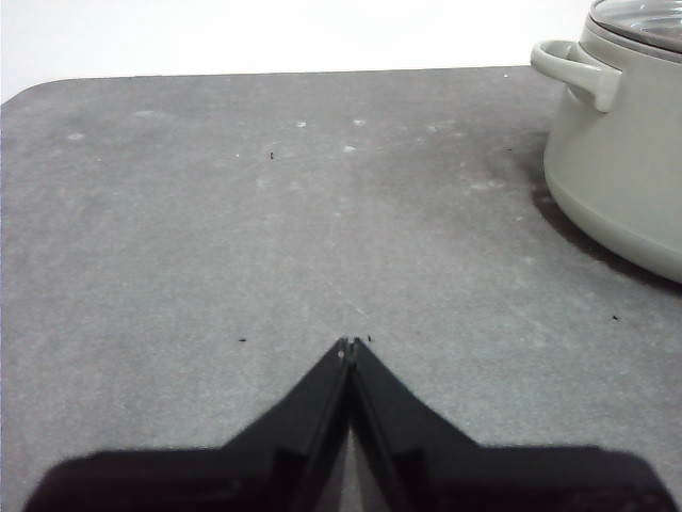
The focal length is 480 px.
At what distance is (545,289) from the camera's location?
311 mm

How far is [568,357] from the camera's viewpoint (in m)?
0.266

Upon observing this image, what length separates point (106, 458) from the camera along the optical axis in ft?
0.185

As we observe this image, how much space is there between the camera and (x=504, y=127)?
52.5cm

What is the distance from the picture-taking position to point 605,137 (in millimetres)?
299

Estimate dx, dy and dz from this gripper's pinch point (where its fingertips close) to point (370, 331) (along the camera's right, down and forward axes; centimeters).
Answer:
(1.2, 1.7, 14.9)

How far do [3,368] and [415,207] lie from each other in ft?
0.956

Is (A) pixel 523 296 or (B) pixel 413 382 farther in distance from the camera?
(A) pixel 523 296

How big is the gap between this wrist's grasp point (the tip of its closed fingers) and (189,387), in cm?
14.9

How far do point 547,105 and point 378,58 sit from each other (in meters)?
0.255

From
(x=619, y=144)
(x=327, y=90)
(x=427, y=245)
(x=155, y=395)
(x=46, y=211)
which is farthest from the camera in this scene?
(x=327, y=90)

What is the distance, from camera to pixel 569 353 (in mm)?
268

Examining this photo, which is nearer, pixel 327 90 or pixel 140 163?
pixel 140 163

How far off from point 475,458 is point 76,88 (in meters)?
0.745

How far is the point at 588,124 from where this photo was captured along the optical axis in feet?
1.017

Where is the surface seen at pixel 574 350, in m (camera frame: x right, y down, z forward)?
(0.125, 0.052, 0.270)

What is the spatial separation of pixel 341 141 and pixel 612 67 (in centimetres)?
27.1

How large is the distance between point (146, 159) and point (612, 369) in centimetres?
42.3

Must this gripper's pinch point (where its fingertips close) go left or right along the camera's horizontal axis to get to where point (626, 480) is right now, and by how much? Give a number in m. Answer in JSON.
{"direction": "right", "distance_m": 0.030}

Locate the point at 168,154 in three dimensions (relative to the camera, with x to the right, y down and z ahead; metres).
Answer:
(-0.177, -0.101, 0.476)

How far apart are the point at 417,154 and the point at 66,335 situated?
1.096ft

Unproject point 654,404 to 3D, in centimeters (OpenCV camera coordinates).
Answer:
(15.1, 7.3, 24.1)

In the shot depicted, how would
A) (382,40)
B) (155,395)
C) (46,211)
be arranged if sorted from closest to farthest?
1. (155,395)
2. (46,211)
3. (382,40)

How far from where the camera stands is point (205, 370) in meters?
0.260

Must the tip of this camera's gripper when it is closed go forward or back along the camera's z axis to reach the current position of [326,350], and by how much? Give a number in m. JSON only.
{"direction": "forward", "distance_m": 0.138}

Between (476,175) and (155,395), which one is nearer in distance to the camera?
(155,395)

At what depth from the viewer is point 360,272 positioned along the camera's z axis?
1.071 ft
